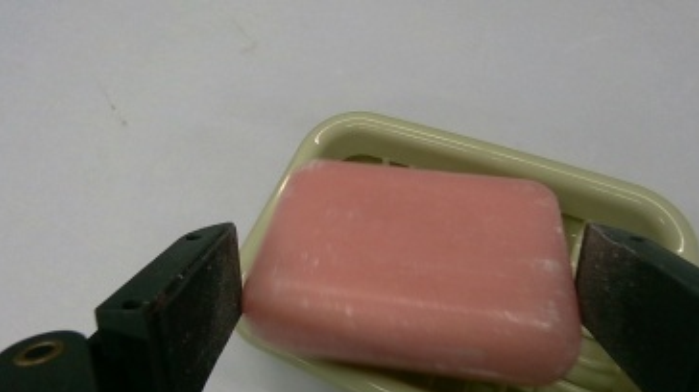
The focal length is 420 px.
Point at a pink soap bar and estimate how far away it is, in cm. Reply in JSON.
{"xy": [421, 227], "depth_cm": 9.1}
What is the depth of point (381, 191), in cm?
9.9
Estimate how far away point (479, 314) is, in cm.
9.1
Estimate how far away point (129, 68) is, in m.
0.215
